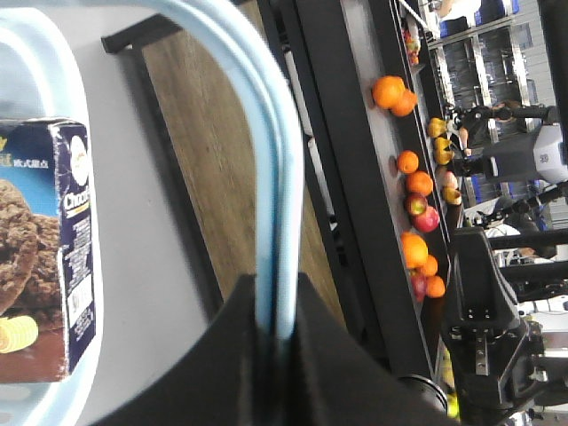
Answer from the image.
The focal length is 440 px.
[request] pixel [157, 151] further from lens than pixel [442, 177]
[reply] No.
[request] Pixel [190, 45] is how far from the camera?
[reply] 1.22 metres.
[request] distance from camera to pixel [100, 35]?
[reply] 1.36 metres.
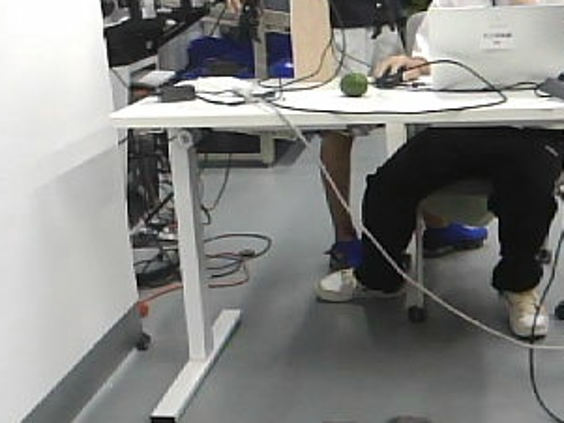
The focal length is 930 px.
[request] Pixel [17, 115] is how far from the camera?
[reply] 2.04 metres.
[request] distance from camera to pixel [512, 47]?
[reply] 2.06 metres.
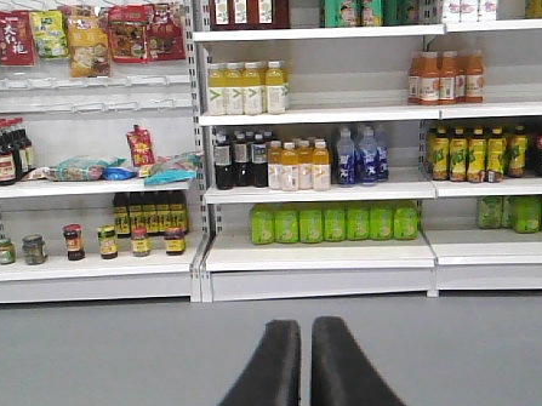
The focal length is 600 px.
[request] Pixel [517, 337] is how far from the camera?
[reply] 1.98 metres.
[request] distance from camera to pixel [140, 133]?
[reply] 2.52 metres.
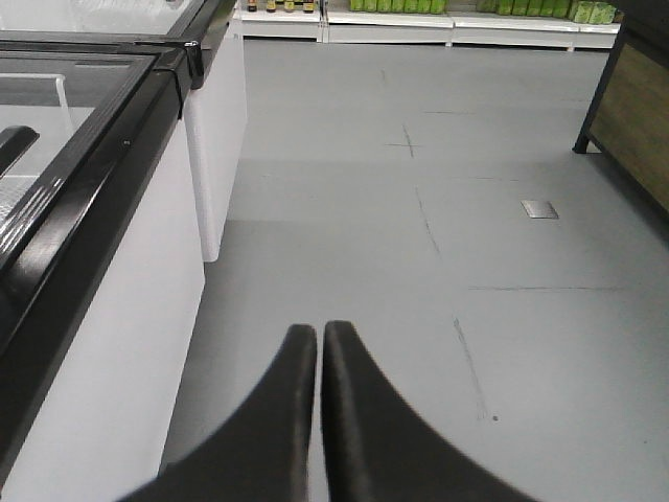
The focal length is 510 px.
[request] Pixel [644, 178] is how far from the camera?
[reply] 1.96 metres.
[request] distance from camera to pixel [105, 471]?
[reply] 0.57 metres.
